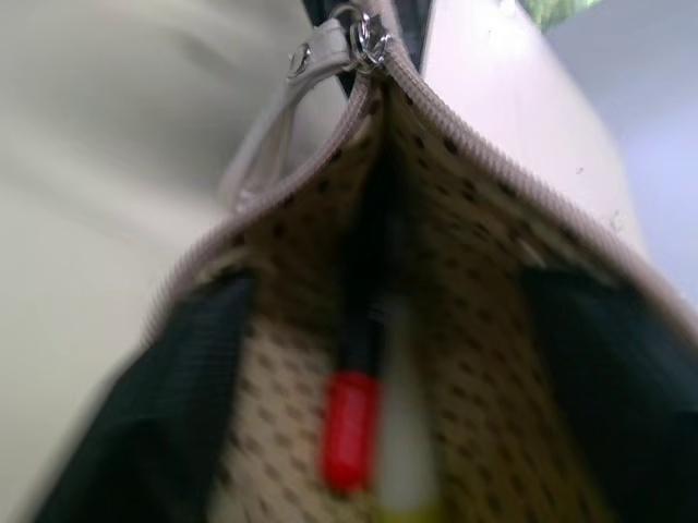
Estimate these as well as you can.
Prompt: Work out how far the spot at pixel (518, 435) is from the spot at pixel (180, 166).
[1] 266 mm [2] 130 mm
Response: [2] 130 mm

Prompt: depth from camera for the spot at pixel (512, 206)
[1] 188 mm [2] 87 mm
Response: [2] 87 mm

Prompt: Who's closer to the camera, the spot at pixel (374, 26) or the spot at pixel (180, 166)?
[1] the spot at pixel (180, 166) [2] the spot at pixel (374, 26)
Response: [2] the spot at pixel (374, 26)

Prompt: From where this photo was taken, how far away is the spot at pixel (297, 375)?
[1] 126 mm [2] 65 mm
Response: [1] 126 mm

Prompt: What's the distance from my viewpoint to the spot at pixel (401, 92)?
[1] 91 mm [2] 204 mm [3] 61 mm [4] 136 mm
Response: [1] 91 mm

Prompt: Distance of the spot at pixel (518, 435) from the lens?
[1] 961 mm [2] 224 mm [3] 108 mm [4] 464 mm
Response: [3] 108 mm

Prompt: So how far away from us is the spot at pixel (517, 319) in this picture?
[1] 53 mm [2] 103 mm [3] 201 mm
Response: [2] 103 mm

